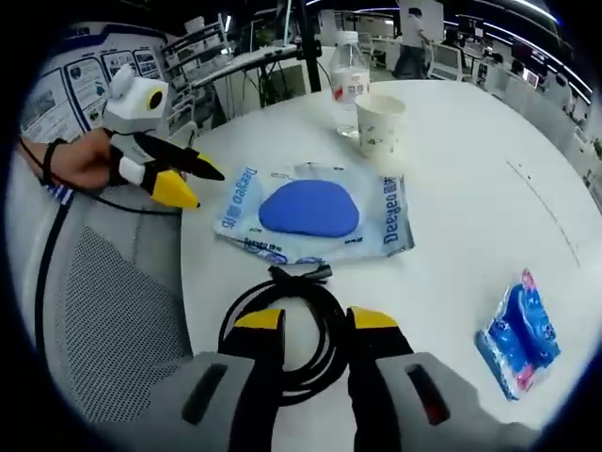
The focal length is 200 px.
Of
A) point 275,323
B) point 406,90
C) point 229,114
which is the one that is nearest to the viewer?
point 275,323

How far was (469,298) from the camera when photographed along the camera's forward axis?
136 mm

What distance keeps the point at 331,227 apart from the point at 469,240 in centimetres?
16.1

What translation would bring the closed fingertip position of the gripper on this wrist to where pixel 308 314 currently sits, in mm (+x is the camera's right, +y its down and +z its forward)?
(-12, 26, 34)

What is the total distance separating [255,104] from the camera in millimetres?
1462

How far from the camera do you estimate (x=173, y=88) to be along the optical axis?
269.9 cm

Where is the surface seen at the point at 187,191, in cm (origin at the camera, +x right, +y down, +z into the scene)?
(-11.1, -2.6, 15.7)

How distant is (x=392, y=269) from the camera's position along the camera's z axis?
0.172m

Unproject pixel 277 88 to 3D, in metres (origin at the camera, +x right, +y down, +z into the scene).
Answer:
(-0.306, -1.296, 1.644)

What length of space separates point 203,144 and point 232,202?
11.08 inches

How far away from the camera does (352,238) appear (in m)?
0.189

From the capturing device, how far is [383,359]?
4.8 centimetres

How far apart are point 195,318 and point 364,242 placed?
193 millimetres

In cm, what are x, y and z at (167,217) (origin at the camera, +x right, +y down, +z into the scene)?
(-22.8, -0.4, 26.4)

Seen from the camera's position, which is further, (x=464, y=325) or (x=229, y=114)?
(x=229, y=114)

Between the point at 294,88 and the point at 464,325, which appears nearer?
the point at 464,325

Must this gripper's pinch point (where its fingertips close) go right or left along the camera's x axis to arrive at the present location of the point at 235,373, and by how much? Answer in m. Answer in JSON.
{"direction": "left", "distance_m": 0.037}

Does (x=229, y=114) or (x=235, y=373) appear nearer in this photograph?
(x=235, y=373)

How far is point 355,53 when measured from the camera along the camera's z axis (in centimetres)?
20.0

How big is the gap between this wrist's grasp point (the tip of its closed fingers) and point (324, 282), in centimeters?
4.6

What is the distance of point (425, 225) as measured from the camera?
0.629 ft

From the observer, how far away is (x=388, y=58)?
9.193 ft

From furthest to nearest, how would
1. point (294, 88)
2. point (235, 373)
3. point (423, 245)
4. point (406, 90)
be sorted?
point (294, 88) → point (406, 90) → point (423, 245) → point (235, 373)

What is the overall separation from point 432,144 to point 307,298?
306mm

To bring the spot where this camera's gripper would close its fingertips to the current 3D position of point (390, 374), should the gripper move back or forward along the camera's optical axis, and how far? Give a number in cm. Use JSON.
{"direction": "back", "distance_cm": 8.7}

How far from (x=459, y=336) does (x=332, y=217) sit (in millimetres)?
177

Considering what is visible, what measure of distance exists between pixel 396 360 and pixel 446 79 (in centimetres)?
284.7
